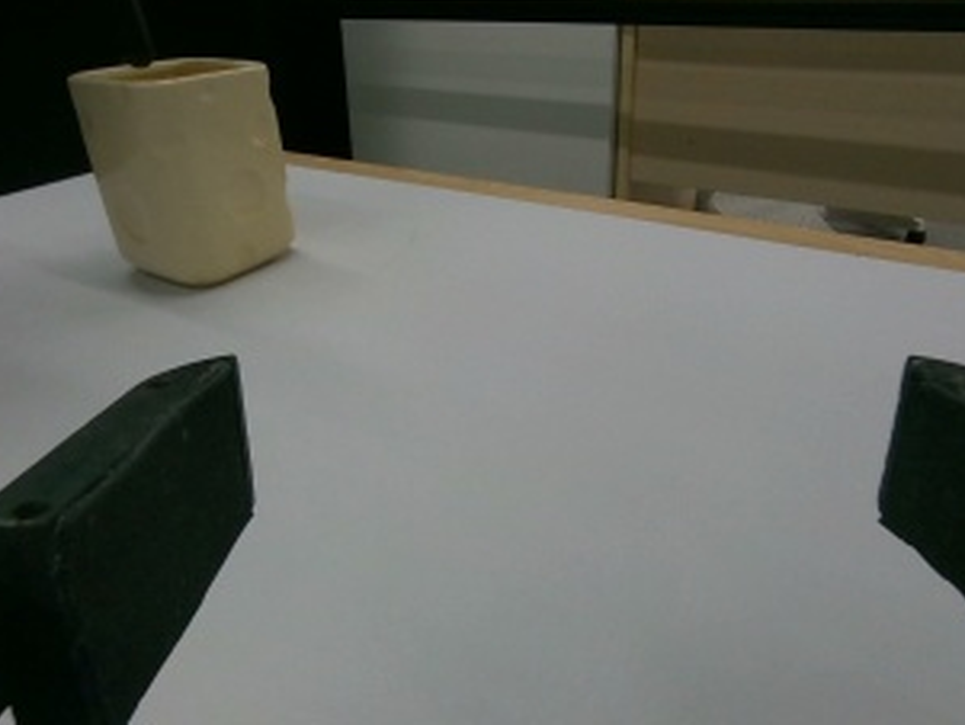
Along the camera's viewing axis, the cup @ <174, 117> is 33.9cm out.
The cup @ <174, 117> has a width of 9.6cm.
